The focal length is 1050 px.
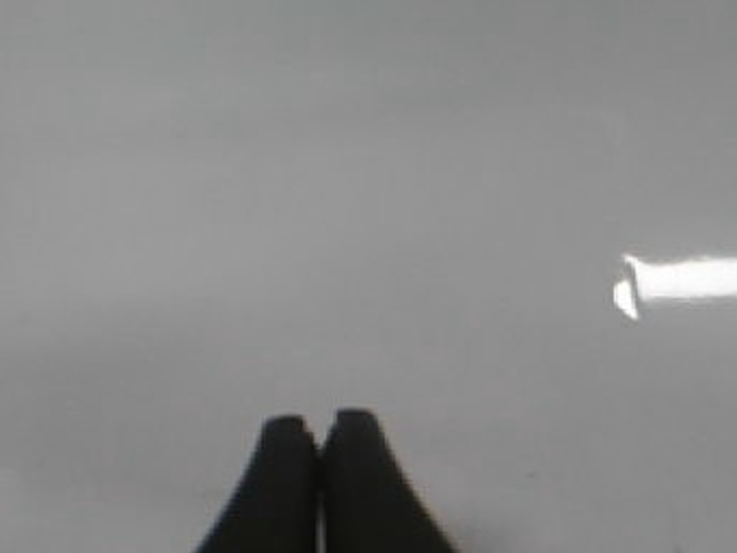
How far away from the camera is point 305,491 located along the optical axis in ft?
0.312

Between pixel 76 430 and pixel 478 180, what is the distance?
0.288 ft

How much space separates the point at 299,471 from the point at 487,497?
0.318 feet

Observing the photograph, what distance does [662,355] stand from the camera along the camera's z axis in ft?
0.598

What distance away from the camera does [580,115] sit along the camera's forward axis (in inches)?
6.98

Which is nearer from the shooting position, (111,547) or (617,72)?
(617,72)

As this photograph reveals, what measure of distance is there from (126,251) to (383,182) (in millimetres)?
49

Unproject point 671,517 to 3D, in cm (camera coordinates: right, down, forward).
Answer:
(5.1, 4.0, 18.4)

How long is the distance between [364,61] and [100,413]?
0.266ft

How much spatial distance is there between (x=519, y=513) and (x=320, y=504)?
10.2 centimetres

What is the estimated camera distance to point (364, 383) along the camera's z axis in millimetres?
189

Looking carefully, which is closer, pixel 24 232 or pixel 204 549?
pixel 204 549

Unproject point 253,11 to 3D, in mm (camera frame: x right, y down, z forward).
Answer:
(-20, -47, 185)

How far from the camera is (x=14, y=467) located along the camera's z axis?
0.201m

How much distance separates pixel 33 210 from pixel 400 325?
72 millimetres

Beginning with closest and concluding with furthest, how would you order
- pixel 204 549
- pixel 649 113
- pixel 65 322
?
pixel 204 549
pixel 649 113
pixel 65 322

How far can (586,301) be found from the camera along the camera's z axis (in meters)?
0.182

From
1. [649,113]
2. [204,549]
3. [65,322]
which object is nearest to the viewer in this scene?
[204,549]

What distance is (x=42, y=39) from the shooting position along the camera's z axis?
192mm

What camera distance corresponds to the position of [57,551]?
20.3cm

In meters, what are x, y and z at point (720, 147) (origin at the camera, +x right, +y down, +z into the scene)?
(0.057, -0.021, 0.174)

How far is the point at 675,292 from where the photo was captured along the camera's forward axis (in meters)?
0.179
